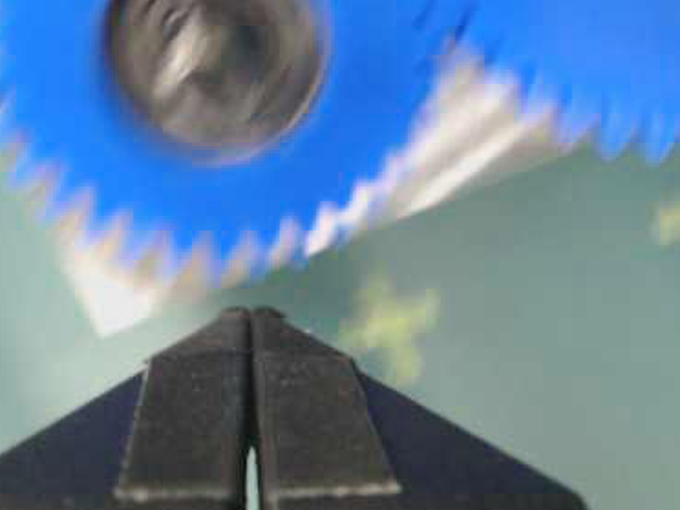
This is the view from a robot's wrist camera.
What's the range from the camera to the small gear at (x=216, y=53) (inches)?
Roughly 6.0 inches from the viewpoint.
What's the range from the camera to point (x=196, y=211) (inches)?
Roughly 6.4 inches from the viewpoint.
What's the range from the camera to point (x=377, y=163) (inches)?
Roughly 6.5 inches from the viewpoint.
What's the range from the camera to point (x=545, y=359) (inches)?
Roughly 10.2 inches from the viewpoint.
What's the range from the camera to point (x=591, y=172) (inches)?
Roughly 9.4 inches from the viewpoint.
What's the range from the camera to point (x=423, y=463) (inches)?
Roughly 3.9 inches from the viewpoint.
